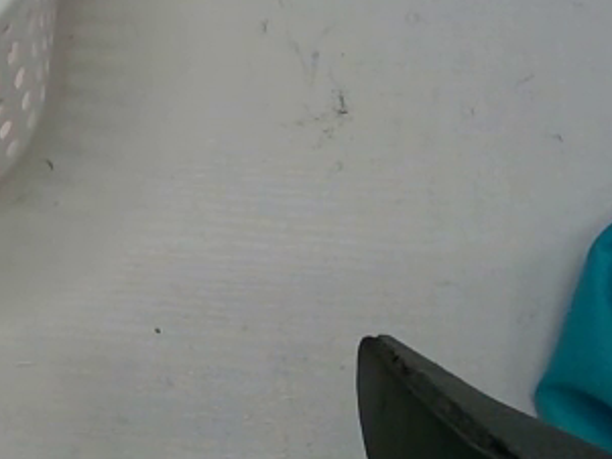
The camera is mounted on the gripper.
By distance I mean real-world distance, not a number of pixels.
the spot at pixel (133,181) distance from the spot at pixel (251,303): 56 millimeters
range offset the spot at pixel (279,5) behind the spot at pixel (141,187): 40 millimeters
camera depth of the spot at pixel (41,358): 220 millimeters
